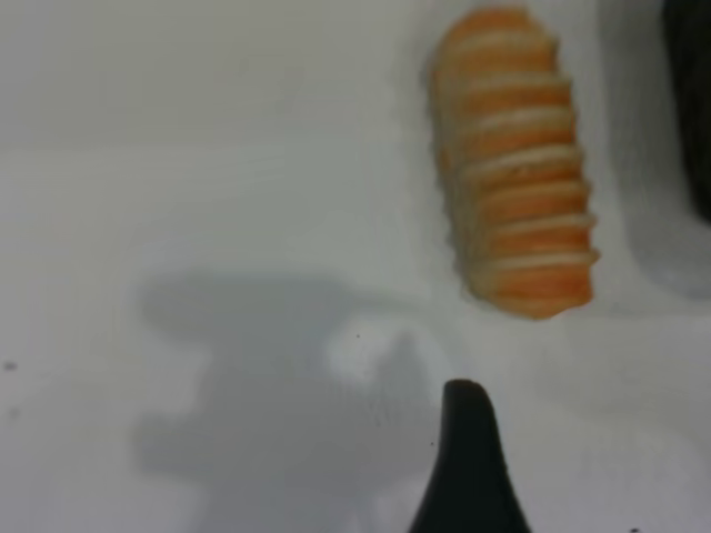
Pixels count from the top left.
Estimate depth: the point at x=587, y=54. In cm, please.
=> approximately 35.8 centimetres
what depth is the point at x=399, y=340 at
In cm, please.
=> approximately 32.5 centimetres
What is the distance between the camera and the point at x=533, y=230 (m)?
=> approximately 0.297 metres
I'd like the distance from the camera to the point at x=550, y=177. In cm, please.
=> approximately 30.3 centimetres
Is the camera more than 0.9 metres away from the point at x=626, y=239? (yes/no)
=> no
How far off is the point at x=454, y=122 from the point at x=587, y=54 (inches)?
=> approximately 3.7 inches
